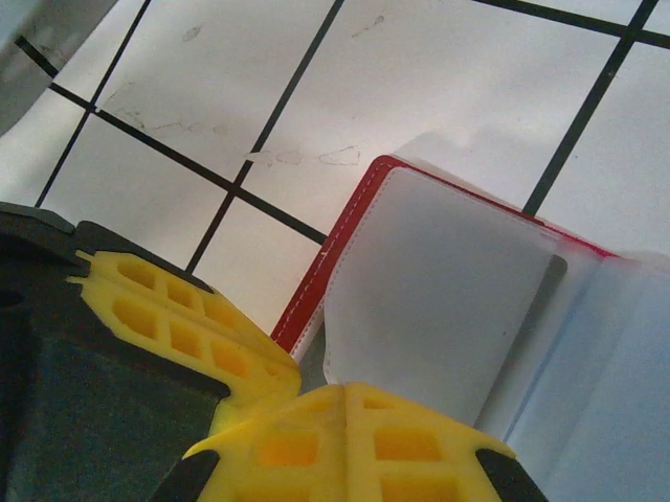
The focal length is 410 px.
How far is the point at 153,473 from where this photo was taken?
0.08 meters

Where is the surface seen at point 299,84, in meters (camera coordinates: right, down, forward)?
(-0.014, -0.067, 0.161)

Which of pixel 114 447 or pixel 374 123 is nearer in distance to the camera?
pixel 114 447

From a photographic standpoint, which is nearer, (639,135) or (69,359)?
(69,359)

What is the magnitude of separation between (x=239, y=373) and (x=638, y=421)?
9.9 cm

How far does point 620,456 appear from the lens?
0.332 feet

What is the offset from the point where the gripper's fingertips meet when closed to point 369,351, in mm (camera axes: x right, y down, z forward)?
(9, -4, 36)

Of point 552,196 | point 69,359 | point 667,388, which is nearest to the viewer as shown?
point 69,359

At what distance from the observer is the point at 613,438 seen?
0.10m

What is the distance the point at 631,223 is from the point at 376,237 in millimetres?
73

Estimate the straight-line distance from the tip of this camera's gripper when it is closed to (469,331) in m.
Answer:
0.05

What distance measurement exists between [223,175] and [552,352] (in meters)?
0.13

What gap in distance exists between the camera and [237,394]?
0.09m

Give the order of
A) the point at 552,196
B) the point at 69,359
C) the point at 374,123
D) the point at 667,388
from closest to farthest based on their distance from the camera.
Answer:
1. the point at 69,359
2. the point at 667,388
3. the point at 552,196
4. the point at 374,123

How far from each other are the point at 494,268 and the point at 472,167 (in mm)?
35

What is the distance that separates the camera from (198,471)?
2.31 inches

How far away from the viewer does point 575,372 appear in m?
0.11

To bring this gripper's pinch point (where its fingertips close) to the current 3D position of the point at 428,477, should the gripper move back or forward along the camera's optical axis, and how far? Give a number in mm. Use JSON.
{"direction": "back", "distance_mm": 36}

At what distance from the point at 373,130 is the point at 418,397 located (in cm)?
9.1

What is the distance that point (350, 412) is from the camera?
0.07 m

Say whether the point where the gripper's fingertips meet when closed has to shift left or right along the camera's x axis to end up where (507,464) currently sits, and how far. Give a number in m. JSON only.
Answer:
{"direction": "right", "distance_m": 0.022}

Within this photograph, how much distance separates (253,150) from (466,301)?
9.9 cm

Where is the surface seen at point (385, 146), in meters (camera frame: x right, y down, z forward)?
(0.018, -0.038, 0.144)

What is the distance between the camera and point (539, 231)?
0.390ft

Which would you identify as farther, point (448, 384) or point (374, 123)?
point (374, 123)

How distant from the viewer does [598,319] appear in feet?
0.36

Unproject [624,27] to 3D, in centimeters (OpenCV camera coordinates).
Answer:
(8.8, -6.9, 12.4)
